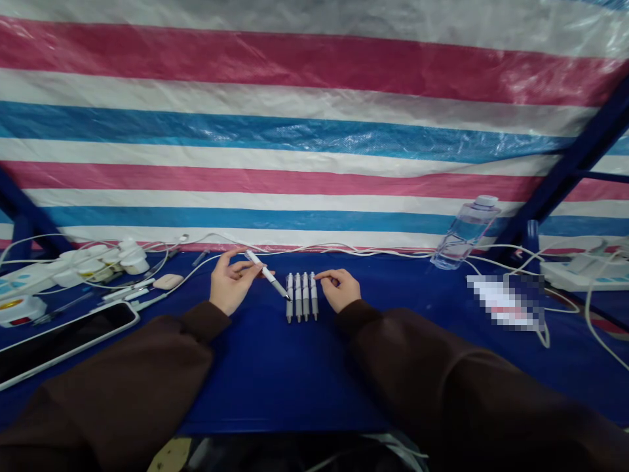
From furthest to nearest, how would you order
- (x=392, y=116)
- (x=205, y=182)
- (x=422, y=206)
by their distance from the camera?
(x=422, y=206) → (x=205, y=182) → (x=392, y=116)

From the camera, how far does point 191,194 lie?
0.494 metres

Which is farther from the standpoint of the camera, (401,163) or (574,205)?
(574,205)

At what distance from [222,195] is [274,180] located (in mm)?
140

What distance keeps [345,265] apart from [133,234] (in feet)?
1.957

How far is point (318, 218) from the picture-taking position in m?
0.562

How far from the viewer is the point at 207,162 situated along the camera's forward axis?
1.472 ft

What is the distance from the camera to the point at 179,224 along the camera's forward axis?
0.553m

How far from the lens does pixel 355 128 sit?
409mm

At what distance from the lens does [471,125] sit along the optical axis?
399mm

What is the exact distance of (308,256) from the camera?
56.5cm

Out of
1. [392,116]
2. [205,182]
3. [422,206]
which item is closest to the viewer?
[392,116]

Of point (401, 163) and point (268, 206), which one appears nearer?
point (401, 163)

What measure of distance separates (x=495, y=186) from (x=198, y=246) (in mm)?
761

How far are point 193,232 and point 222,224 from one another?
87 millimetres

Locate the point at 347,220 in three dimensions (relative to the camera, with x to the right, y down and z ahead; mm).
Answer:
(90, -56, 569)

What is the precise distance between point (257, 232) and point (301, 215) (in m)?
0.136

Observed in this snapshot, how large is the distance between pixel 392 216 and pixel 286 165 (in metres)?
0.325

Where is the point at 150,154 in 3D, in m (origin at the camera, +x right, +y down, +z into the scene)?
(-0.351, -0.229, 0.429)

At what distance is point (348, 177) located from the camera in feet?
1.605

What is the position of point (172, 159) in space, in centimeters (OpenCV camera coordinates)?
(-30.9, -22.0, 43.9)

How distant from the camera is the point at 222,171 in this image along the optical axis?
466mm
